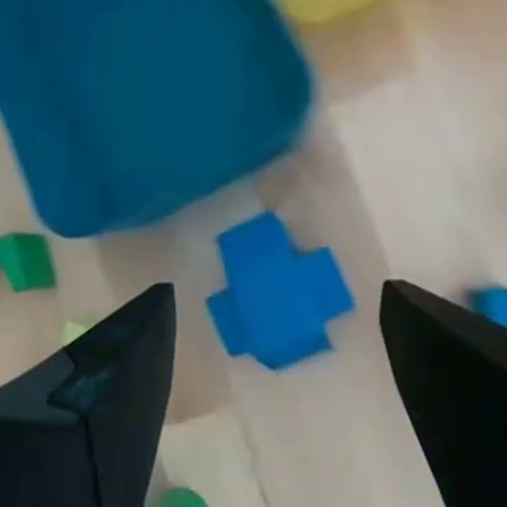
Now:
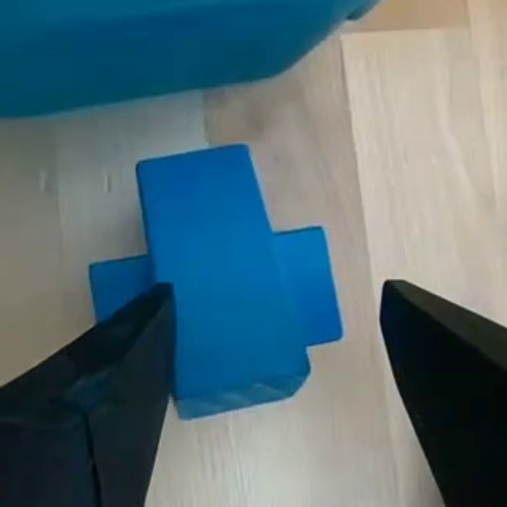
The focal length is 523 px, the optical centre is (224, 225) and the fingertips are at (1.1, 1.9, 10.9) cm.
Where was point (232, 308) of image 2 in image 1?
[273, 309]
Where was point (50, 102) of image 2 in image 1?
[165, 214]
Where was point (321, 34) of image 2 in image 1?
[297, 130]
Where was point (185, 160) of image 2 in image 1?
[243, 229]
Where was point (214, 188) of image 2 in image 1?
[260, 243]
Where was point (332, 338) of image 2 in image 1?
[344, 310]
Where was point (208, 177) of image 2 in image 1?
[256, 237]
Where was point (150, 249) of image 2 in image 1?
[230, 285]
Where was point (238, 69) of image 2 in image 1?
[262, 159]
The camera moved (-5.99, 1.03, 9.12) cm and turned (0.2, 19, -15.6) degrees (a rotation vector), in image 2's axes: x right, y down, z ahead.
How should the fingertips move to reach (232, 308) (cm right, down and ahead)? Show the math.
Same point in image 1: (273, 309)
Lens distortion: small
Without the rotation = (273, 309) rotated by (-0.2, -19, 15.6) degrees = (73, 300)
Disparity in x = 73 - 232 = -159 px
Pixels from centre = 73 - 224 = -151 px
Depth = (focal length * move right - pixels from centre * move ahead) / disparity = (523 * (-5.99) - (-151) * 9.12) / (-159) = (-3132.77 - (-1377.12)) / (-159) = -1755.65 / (-159) = 11.0 cm
Right of the camera = (x - centre x) * depth / focal length = (232 - 224) * 11.0 / 523 = 0.2 cm
Down from the camera = (y - centre y) * depth / focal length = (308 - 225) * 11.0 / 523 = 1.7 cm
From the fingertips = (right, down, depth) - fingertips = (0.2, 1.7, 11.0) - (1.1, 1.9, 10.9) = (-0.9, -0.2, 0.1) cm
If I closed now, would that point be between the fingertips? yes
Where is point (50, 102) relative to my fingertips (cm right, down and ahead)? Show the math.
Same point in image 1: (165, 214)
Lens distortion: small
Without the rotation = (165, 214) rotated by (-0.2, -19, 15.6) degrees = (-17, 173)
Disparity in y = 173 - 102 = 71 px
Pixels from centre = 173 - 225 = -52 px
Depth = (focal length * move down - pixels from centre * move ahead) / disparity = (523 * 1.03 - (-52) * 9.12) / 71 = (538.69 - (-474.24)) / 71 = 1012.93 / 71 = 14.3 cm
Right of the camera = (x - centre x) * depth / focal length = (50 - 224) * 14.3 / 523 = -4.8 cm
Down from the camera = (y - centre y) * depth / focal length = (102 - 225) * 14.3 / 523 = -3.4 cm
From the fingertips = (right, down, depth) - fingertips = (-4.8, -3.4, 14.3) - (1.1, 1.9, 10.9) = (-5.9, -5.3, 3.4) cm
If I closed now, would that point be between the fingertips? no
